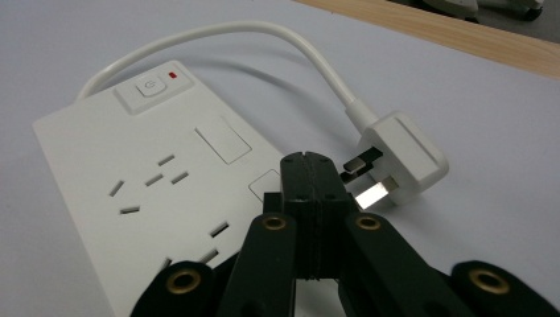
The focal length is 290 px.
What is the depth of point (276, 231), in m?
0.067
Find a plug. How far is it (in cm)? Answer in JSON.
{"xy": [404, 163], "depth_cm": 11.5}
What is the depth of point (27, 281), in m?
0.122
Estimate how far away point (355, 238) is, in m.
0.065
